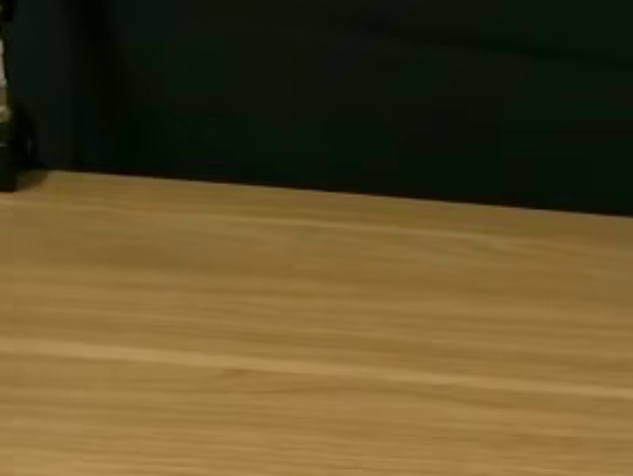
Give me the depth of the point at (x=31, y=335).
A) 85.4 centimetres
B) 42.2 centimetres
-> B
What distance is there between the point at (x=623, y=343) and the point at (x=562, y=459)?
A) 27.1 centimetres
B) 40.8 centimetres
C) 18.0 centimetres
D) 11.9 centimetres
-> D
Depth difference? the point at (x=496, y=44) vs. the point at (x=208, y=415).
A) 141.1 centimetres
B) 65.3 centimetres
C) 30.2 centimetres
-> C
Is the point at (x=450, y=457) nearer to the camera than the point at (x=623, y=343), or the other way round?
A) the point at (x=450, y=457)
B) the point at (x=623, y=343)
-> A
The point at (x=450, y=457) is how far from the point at (x=60, y=232)?
A) 51.1 centimetres
B) 29.4 centimetres
C) 88.9 centimetres
-> B
Work out which of the point at (x=60, y=232) and the point at (x=562, y=459) is closer to the camera.
A) the point at (x=562, y=459)
B) the point at (x=60, y=232)
-> A
